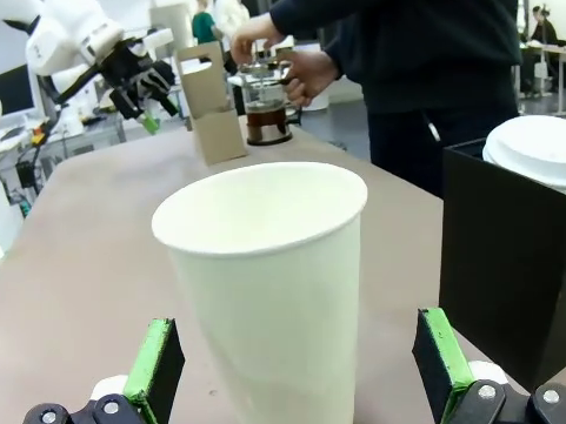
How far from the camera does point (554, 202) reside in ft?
0.630

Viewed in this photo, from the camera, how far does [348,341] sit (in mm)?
183

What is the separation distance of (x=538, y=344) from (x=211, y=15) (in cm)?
514.3

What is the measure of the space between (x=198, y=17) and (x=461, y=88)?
474.8 centimetres

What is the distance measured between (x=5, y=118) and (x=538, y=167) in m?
3.689

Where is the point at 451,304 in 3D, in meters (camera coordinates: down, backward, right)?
(0.072, -0.308, 0.130)

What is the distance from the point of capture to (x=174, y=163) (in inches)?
33.58

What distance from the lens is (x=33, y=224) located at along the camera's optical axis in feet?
2.172

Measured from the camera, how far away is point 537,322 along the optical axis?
0.221 metres

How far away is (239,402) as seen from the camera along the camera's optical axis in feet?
0.625

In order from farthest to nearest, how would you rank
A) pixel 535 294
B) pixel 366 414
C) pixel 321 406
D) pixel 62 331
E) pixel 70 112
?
pixel 70 112 > pixel 62 331 > pixel 366 414 > pixel 535 294 > pixel 321 406

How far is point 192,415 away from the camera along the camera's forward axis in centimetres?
26.9

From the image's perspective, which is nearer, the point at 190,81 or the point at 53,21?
the point at 53,21

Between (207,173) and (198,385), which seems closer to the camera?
(198,385)

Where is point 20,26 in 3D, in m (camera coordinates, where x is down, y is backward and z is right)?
(-0.408, -0.754, -0.576)

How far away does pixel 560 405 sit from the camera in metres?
0.077

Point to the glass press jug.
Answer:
(266, 106)

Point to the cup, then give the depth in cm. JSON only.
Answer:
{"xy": [266, 301], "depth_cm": 15.0}

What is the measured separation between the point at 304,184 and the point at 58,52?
2.284 feet
